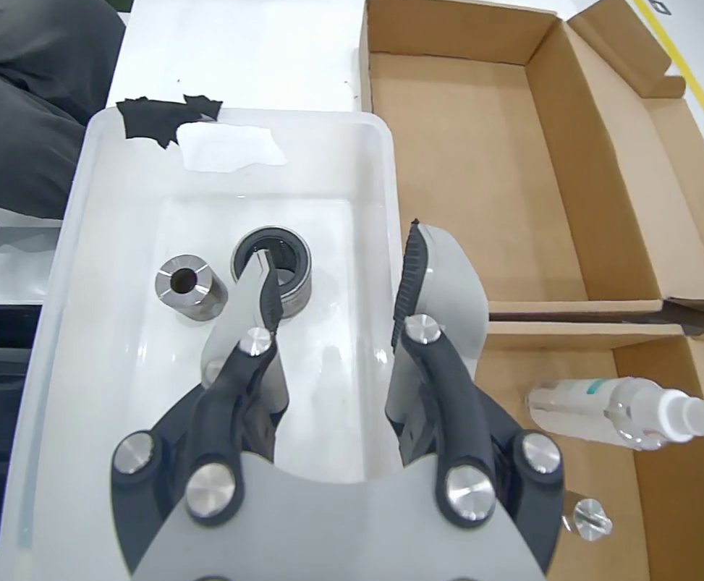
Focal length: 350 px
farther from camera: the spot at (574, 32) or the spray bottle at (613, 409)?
The spot at (574, 32).
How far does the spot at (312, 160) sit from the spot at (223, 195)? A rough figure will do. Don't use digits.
Nine centimetres.
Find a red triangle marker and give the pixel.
Red triangle marker not found.
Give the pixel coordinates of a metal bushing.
(189, 288)
